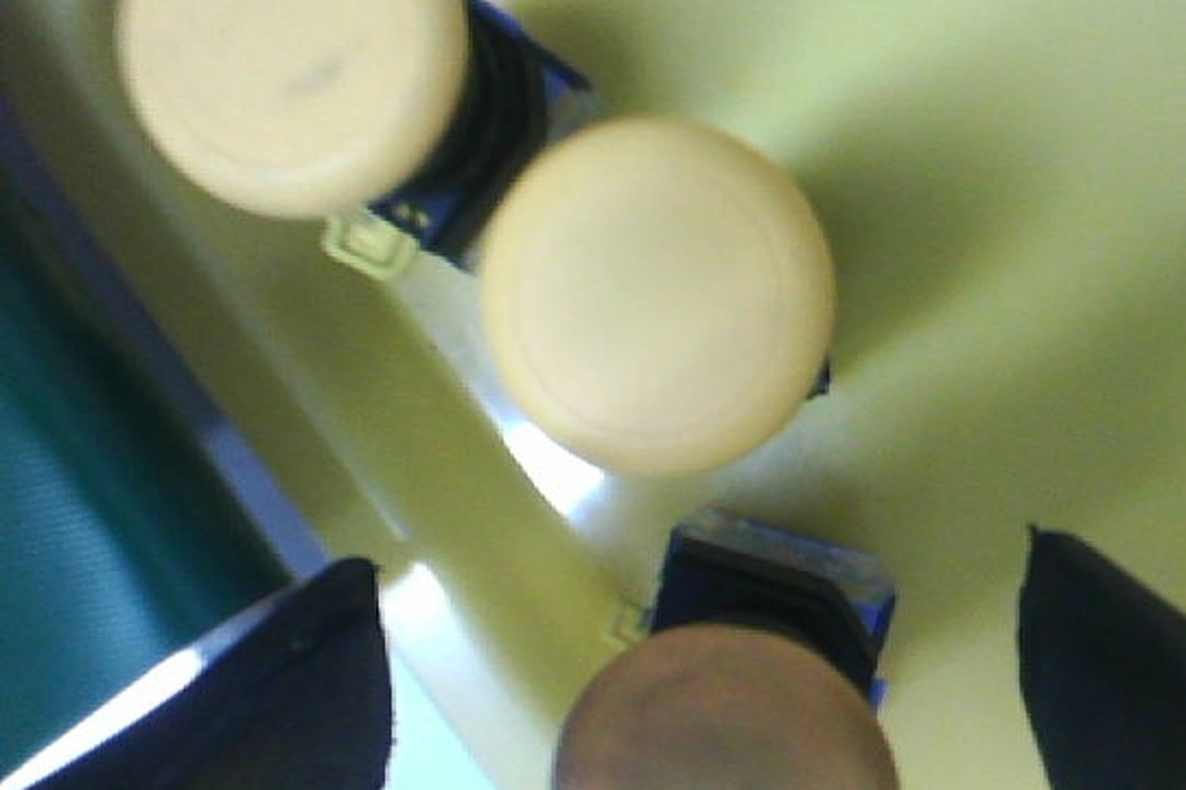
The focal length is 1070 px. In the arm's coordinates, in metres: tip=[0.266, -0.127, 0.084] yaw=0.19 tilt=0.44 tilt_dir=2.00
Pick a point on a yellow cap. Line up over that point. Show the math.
Yellow cap: pixel (294, 31)
Where the gripper would land: (720, 631)
Error right in the image ≈ -0.043 m
Error up in the image ≈ 0.065 m
Image right, in the arm's axes = (cos(yaw), sin(yaw)) = (cos(0.19), sin(0.19)) = (0.982, 0.189)
Image up, in the arm's axes = (-sin(yaw), cos(yaw)) = (-0.189, 0.982)
Move = error right × image right + error up × image up = -0.043 × (0.982, 0.189) + 0.065 × (-0.189, 0.982) = (-0.055, 0.056) m
Target = tip + move = (0.266, -0.127) + (-0.055, 0.056) = (0.211, -0.071) m
Distance to move = √((-0.055)² + 0.056²) = 0.078 m
Already lined up (within 0.02 m)? 0.078 ≥ 0.02, so no
